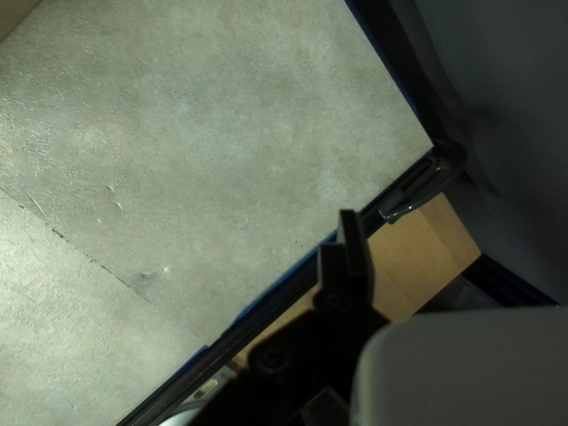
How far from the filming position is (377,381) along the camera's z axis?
0.070m

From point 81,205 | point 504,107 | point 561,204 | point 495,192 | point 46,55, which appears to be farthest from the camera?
point 495,192

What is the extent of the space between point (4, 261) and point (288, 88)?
0.275 metres

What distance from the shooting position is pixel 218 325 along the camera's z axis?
16.75 inches

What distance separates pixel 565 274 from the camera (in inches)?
20.50

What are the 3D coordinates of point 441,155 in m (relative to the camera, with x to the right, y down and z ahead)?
(0.153, -0.056, 0.405)

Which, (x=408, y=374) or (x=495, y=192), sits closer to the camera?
(x=408, y=374)

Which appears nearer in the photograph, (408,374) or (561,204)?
(408,374)

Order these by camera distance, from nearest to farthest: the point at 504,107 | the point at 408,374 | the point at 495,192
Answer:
1. the point at 408,374
2. the point at 504,107
3. the point at 495,192

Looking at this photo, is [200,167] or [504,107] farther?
[504,107]

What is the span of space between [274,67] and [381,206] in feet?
0.536

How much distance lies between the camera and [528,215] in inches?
19.78

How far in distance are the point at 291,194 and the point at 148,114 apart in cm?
14.3

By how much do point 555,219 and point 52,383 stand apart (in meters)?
0.542

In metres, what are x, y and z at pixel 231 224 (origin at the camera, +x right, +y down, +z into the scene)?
(-0.048, 0.011, 0.392)

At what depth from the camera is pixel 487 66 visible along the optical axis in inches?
15.07

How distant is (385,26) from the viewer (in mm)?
364

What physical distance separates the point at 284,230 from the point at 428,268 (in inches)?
7.24

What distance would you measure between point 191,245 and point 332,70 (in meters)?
0.202

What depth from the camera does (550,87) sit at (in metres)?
0.338

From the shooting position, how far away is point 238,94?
353mm

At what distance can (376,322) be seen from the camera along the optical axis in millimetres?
96

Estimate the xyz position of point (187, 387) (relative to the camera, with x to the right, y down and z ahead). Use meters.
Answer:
(-0.097, 0.176, 0.426)
